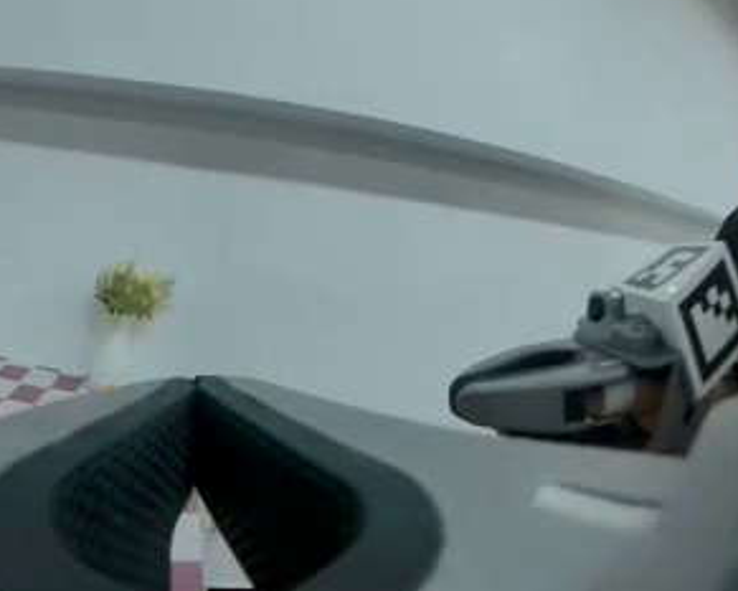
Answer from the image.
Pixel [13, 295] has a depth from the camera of 67.6 centimeters.
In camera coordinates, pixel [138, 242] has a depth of 80.2 centimeters.
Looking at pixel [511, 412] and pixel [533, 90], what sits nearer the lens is pixel [511, 412].
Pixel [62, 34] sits 49.8 centimeters from the camera.
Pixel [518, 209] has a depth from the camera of 132.2 centimeters.
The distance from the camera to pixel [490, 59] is 100.0 centimeters.
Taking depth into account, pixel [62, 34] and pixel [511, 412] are 96.2 centimeters apart.
